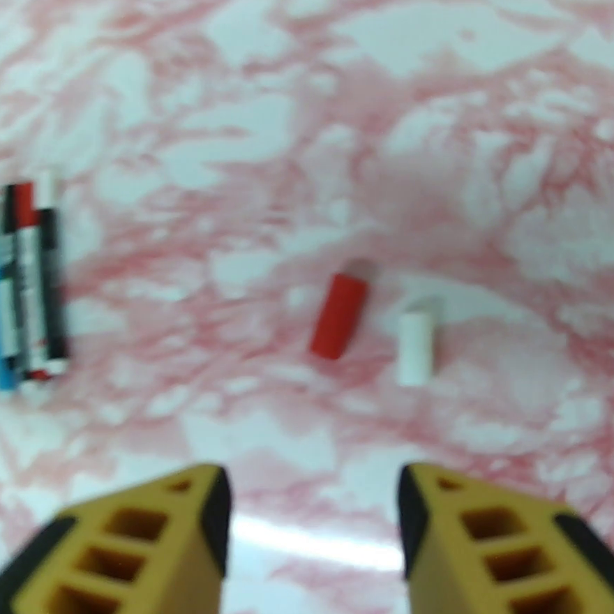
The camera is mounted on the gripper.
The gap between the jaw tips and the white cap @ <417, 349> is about 111 millimetres.
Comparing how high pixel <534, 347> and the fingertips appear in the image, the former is higher.
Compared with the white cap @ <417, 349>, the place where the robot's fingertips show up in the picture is lower.
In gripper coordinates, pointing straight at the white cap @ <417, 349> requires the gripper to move down.
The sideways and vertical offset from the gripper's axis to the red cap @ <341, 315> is 9 millimetres right and 31 millimetres down.
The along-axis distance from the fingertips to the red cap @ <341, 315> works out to 113 millimetres.
